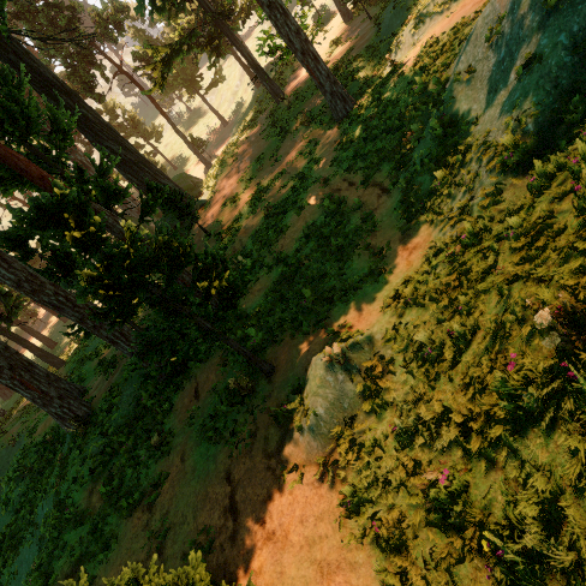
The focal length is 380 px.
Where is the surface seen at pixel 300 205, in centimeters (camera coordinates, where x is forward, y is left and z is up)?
(1572, -38, 355)

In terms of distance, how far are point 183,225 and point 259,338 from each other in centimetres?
1586

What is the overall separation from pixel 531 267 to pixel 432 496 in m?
3.36

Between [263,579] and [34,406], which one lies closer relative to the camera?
[263,579]

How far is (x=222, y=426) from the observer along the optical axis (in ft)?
32.5

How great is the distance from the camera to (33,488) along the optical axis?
17456mm

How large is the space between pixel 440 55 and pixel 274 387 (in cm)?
1178

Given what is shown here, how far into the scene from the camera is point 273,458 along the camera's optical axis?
27.3 ft

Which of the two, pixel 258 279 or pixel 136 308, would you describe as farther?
pixel 258 279

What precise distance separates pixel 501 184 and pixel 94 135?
72.9ft

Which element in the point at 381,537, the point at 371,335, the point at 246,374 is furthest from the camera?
the point at 246,374

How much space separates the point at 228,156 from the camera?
27659 millimetres

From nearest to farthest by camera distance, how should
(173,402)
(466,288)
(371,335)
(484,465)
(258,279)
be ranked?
(484,465) < (466,288) < (371,335) < (173,402) < (258,279)

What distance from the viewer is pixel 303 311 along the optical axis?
10.7 meters

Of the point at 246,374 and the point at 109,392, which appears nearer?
the point at 246,374

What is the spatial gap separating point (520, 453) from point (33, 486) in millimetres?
20177

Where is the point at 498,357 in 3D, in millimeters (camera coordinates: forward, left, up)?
(4916, -2765, -859)

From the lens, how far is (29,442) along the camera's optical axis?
1987cm

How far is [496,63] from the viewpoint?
844 cm

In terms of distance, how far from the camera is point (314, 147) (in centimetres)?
1900

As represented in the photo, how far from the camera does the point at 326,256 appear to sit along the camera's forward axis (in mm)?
11675

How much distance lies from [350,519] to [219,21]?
92.4ft

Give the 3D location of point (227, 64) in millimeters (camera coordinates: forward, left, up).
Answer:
(67033, 10843, 38980)
